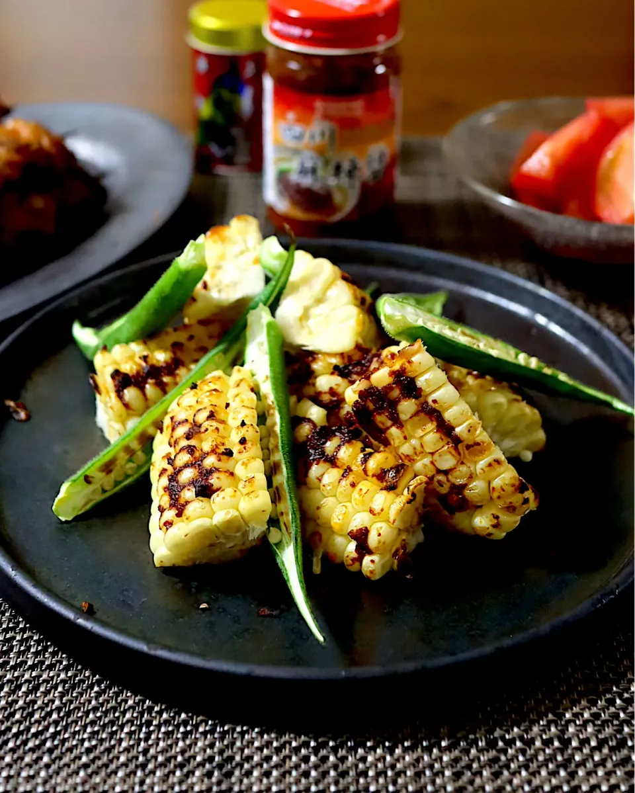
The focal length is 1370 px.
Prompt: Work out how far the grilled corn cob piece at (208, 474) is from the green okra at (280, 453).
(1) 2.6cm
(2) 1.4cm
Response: 1

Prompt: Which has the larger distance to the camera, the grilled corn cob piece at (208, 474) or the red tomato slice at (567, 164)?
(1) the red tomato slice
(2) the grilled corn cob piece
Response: 1

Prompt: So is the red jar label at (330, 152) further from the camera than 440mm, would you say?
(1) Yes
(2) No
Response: 1

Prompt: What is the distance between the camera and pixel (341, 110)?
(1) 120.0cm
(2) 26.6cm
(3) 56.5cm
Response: 3

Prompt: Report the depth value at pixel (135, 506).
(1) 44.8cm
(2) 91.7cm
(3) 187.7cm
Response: 1

